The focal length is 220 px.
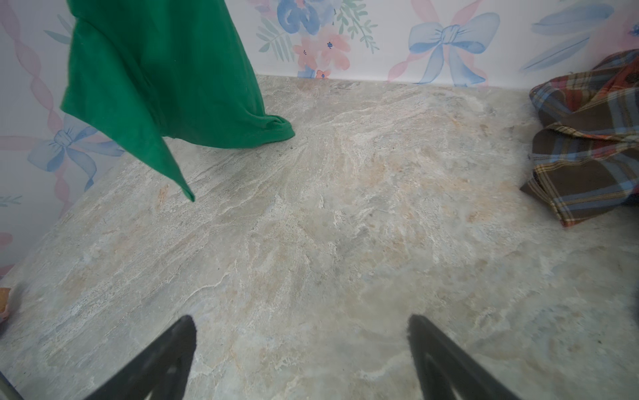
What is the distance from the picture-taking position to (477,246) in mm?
291

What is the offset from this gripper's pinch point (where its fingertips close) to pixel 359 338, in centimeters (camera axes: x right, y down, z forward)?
(6.4, 10.1, 16.5)

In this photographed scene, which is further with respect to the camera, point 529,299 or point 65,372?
point 65,372

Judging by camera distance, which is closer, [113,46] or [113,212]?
[113,46]

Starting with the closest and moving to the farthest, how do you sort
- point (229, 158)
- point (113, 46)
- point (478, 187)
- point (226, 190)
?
point (113, 46), point (478, 187), point (226, 190), point (229, 158)

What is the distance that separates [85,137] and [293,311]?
1.992ft

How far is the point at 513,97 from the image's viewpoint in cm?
41.7

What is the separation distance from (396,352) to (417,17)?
52.2 cm

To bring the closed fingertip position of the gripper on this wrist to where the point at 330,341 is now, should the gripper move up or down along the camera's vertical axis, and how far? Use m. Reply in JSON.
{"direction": "down", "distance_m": 0.107}

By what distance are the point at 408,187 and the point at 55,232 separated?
2.160ft

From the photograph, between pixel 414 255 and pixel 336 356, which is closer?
pixel 336 356

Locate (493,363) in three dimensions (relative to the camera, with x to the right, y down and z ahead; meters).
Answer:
(0.194, 0.158, 0.230)

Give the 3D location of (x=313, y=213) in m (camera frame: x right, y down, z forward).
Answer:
(0.012, 0.023, 0.358)

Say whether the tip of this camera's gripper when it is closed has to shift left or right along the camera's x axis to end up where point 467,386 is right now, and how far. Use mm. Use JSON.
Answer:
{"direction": "right", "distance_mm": 46}

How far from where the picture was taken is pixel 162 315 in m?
0.312

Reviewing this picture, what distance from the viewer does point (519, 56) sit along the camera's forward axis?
0.409m

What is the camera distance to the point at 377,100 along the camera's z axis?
1.573 feet

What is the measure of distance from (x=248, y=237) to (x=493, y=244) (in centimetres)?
34.1

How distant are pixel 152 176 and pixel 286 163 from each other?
0.943 ft

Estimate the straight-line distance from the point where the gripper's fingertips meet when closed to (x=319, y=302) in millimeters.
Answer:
207

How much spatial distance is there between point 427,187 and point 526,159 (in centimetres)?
15.6

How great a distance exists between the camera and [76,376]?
0.288m

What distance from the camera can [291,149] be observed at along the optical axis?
1.457 feet

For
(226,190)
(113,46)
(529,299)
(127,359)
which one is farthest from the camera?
(226,190)

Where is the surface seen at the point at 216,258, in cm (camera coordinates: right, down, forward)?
(-13.6, 8.6, 34.4)

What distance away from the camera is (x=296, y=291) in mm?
299

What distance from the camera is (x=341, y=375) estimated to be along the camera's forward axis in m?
0.244
